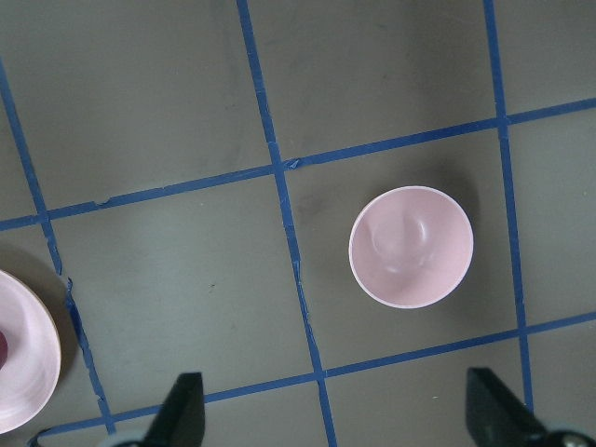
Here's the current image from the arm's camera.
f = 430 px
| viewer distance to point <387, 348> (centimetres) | 48.6 |
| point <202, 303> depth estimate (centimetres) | 46.4 |
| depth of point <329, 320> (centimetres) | 47.6 |
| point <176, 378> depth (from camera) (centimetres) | 47.9 |
